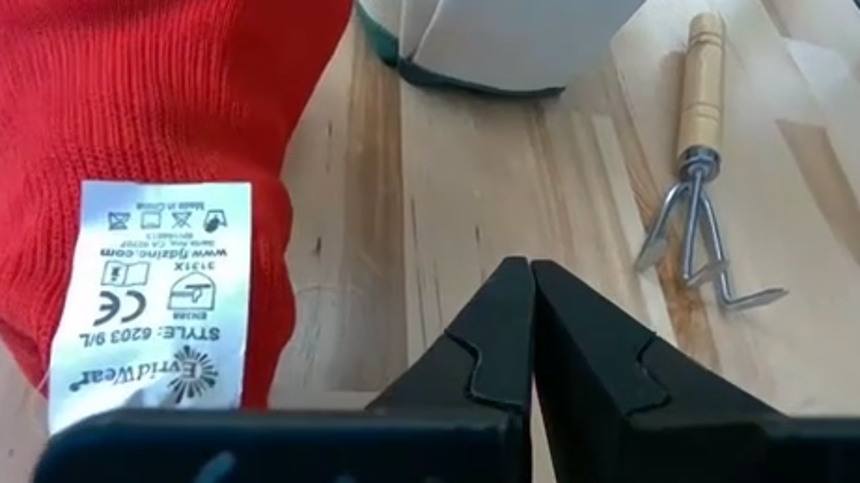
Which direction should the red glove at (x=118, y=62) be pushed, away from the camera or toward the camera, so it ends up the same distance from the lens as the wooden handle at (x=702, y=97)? Away from the camera
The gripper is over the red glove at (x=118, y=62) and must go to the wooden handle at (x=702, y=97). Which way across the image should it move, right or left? Right
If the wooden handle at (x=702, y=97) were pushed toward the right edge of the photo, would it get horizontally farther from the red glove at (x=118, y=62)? Yes
